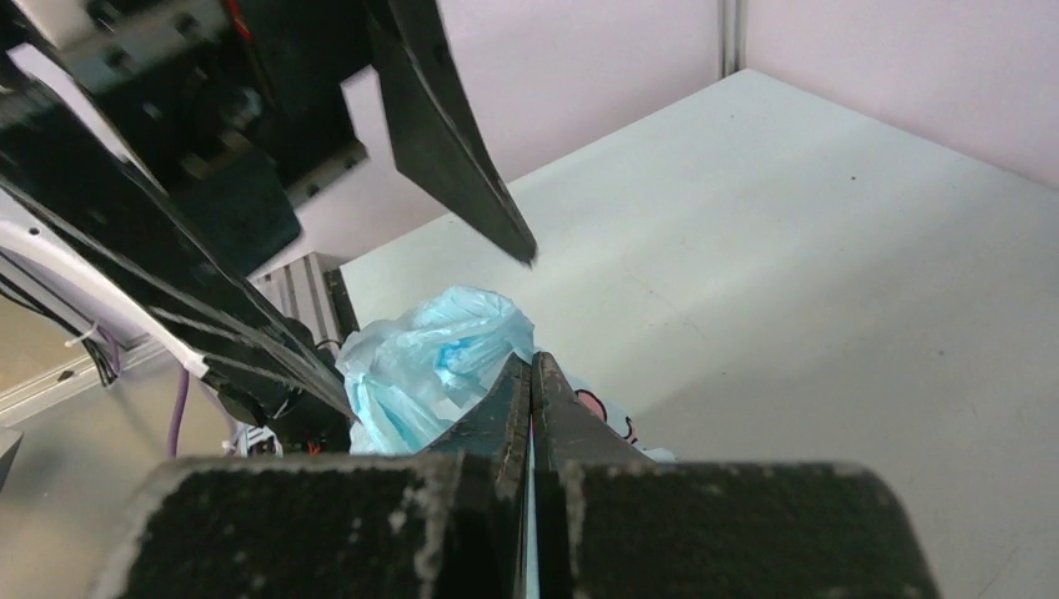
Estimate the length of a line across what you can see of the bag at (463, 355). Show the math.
Real size ≈ 4.9 cm
Edges: (351, 406), (532, 325)
Size in pixels = √((532 − 351)² + (406 − 325)²) = 198 px
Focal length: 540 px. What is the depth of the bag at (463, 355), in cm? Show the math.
Depth = focal length × real size ÷ size in pixels = 540 × 4.9 ÷ 198 = 13.4 cm
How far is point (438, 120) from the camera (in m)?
0.187
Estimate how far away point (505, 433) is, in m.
0.089
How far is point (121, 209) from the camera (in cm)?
13.4
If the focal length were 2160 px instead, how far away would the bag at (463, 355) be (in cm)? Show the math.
Depth = focal length × real size ÷ size in pixels = 2160 × 4.9 ÷ 198 = 53.5 cm
